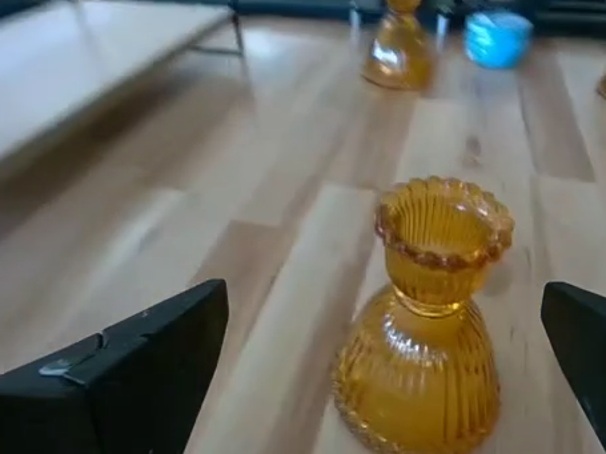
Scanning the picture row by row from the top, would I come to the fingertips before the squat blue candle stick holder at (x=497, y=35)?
No.
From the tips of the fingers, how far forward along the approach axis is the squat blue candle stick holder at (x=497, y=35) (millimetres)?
378 millimetres forward.
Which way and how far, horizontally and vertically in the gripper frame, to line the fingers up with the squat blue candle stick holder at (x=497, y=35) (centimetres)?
Go 14 centimetres right and 10 centimetres up.
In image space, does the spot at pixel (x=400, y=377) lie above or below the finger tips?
The spot at pixel (x=400, y=377) appears below the finger tips in the picture.
